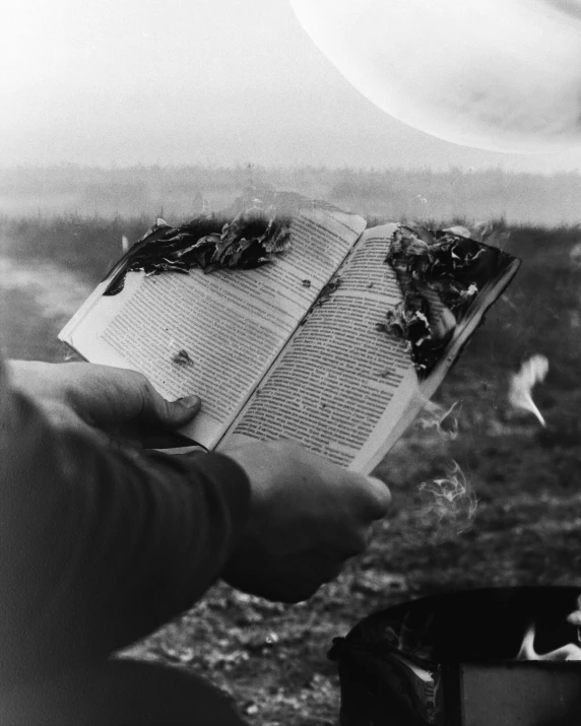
Quick one: depth of pixel x=336, y=320?
a: 0.326 m
b: 0.658 m
c: 0.161 m
b
Say the depth of the book page at x=215, y=321.
a: 0.667 m
b: 0.345 m
c: 0.179 m
a
Estimate the camera's range to the open book at x=299, y=329.
a: 0.661 m
b: 0.373 m
a
